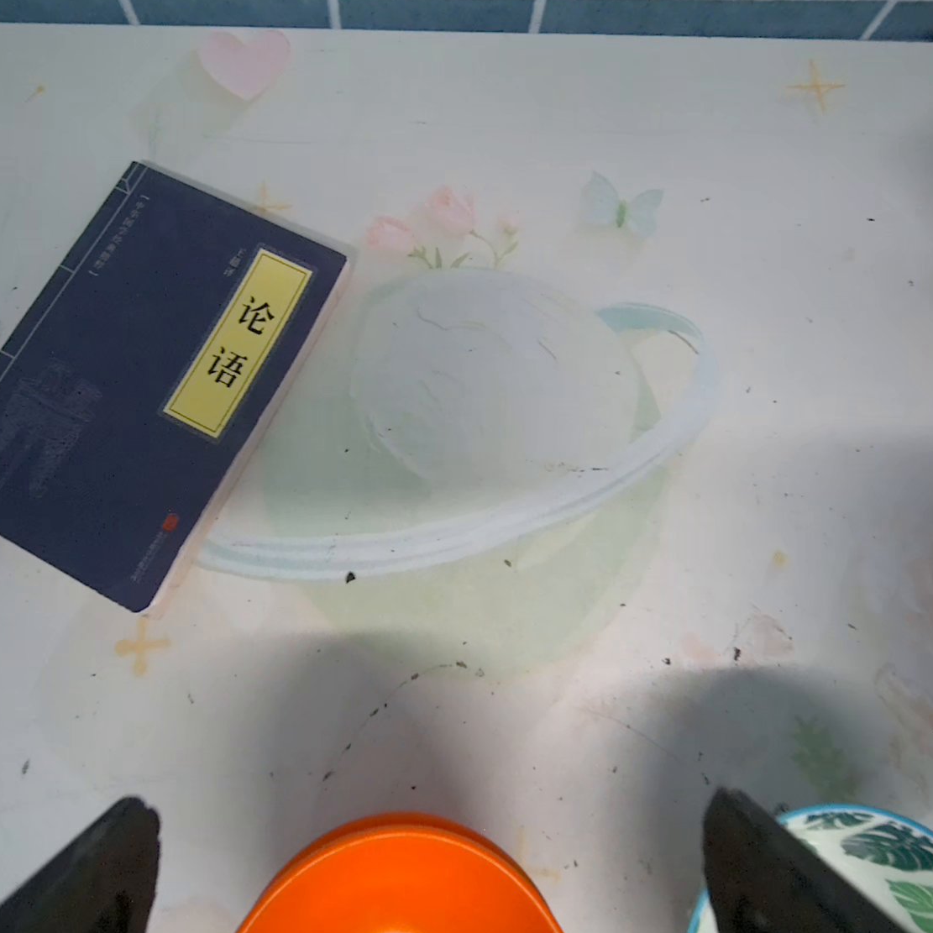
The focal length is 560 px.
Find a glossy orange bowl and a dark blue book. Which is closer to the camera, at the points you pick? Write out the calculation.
Glossy orange bowl: at (403, 880), depth ≈ 19.8 cm
Dark blue book: at (89, 453), depth ≈ 25.6 cm
Depths: 19.8 < 25.6
Answer: glossy orange bowl
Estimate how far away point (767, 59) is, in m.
0.335
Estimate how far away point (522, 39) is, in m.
0.332
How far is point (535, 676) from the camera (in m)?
0.249
